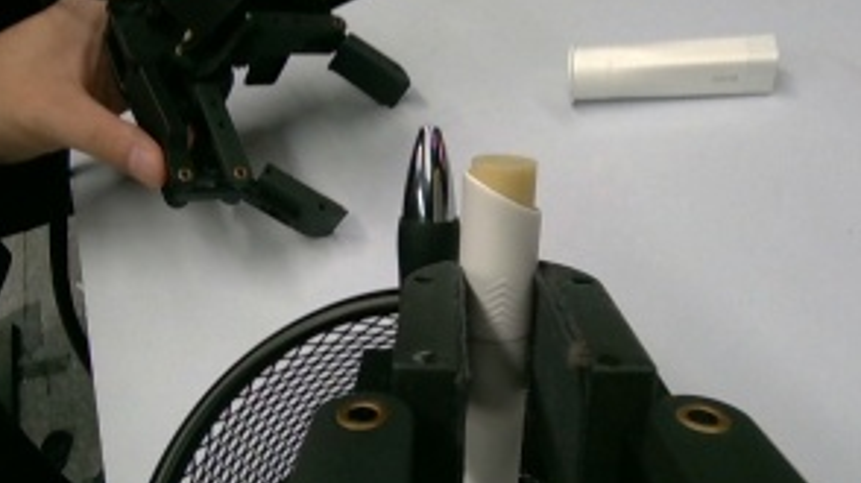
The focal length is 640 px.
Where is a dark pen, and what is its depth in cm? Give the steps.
Location: (431, 218)
Edge pixels: (429, 127), (429, 261)
Size in pixels = 261 - 127 = 134 px
Real size: about 2.1 cm
Distance from the camera = focal length * real size / size in pixels = 640 * 2.1 / 134 = 10.0 cm
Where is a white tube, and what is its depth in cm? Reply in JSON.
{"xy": [499, 218], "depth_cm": 9.4}
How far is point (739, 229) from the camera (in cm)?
23.8
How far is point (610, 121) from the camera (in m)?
0.290
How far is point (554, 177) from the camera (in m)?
0.277
